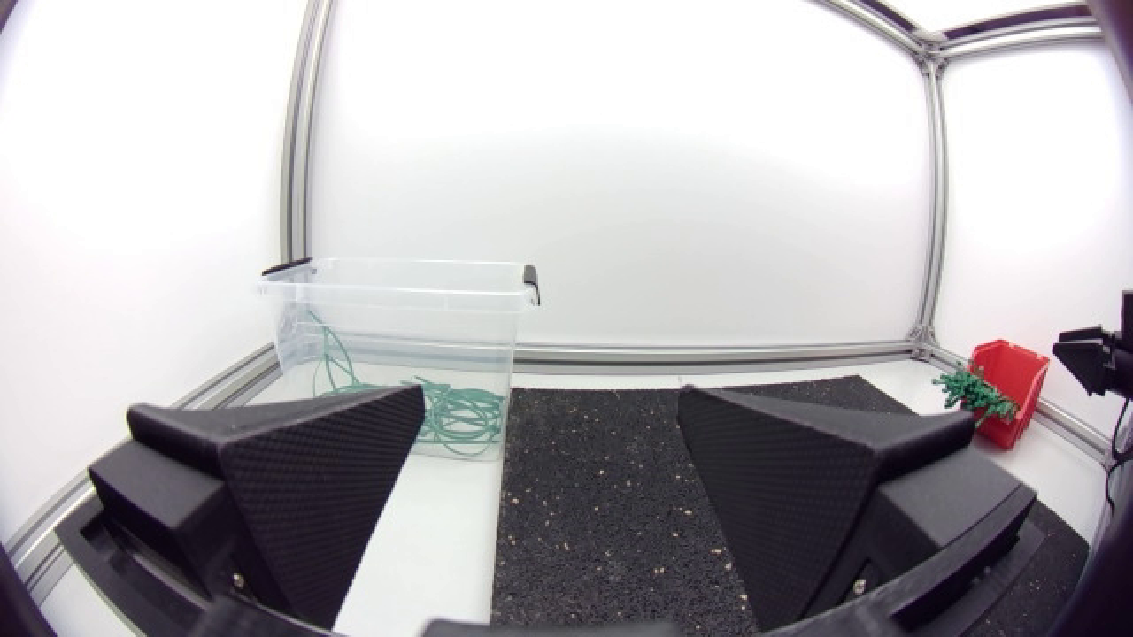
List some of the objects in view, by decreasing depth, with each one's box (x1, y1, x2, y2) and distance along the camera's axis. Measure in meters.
- green cable: [308, 311, 505, 457]; 0.359 m
- clear plastic bin: [260, 258, 538, 460]; 0.326 m
- black speckled rubber mat: [492, 377, 1085, 635]; 0.282 m

